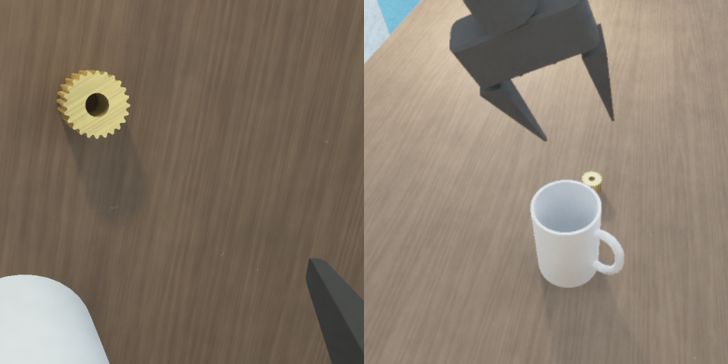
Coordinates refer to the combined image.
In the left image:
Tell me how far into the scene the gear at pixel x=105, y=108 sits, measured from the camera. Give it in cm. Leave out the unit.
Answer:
22.2
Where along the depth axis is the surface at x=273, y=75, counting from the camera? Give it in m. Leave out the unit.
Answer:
0.268
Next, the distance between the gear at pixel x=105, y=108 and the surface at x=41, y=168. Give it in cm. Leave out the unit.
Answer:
4.4
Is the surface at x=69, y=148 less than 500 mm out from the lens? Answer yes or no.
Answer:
yes
